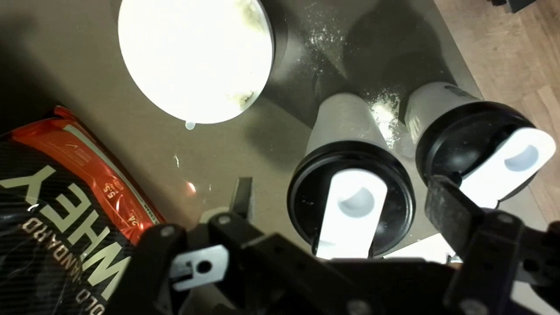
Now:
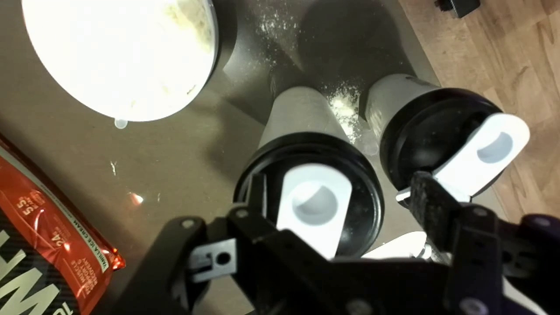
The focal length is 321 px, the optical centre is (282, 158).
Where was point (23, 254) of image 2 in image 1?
[108, 230]
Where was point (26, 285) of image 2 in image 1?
[110, 256]
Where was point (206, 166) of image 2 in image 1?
[256, 162]
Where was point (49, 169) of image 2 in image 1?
[125, 161]
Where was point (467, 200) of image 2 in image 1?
[493, 205]
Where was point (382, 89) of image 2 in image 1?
[421, 96]
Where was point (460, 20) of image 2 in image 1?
[514, 15]
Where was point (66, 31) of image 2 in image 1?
[150, 49]
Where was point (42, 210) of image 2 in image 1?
[121, 194]
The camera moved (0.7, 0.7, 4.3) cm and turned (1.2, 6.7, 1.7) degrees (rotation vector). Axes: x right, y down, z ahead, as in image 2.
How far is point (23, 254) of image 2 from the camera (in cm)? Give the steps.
Same point in image 1: (108, 230)
Lens distortion: small
Without the rotation = (108, 230) rotated by (-1.2, -6.7, -1.7) degrees = (57, 249)
Parallax in x = 57 - 23 = 34 px
Pixels from centre = 57 - 282 = -225 px
Depth = (focal length * move right - pixels from centre * move ahead) / parallax = (321 * 0.7 - (-225) * 4.3) / 34 = (224.7 - (-967.5)) / 34 = 1192.2 / 34 = 35.1 cm
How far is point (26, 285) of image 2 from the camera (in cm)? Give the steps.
Same point in image 1: (110, 256)
Lens distortion: small
Without the rotation = (110, 256) rotated by (-1.2, -6.7, -1.7) degrees = (60, 277)
Parallax in x = 60 - 26 = 34 px
Pixels from centre = 60 - 282 = -222 px
Depth = (focal length * move right - pixels from centre * move ahead) / parallax = (321 * 0.7 - (-222) * 4.3) / 34 = (224.7 - (-954.6)) / 34 = 1179.3 / 34 = 34.7 cm
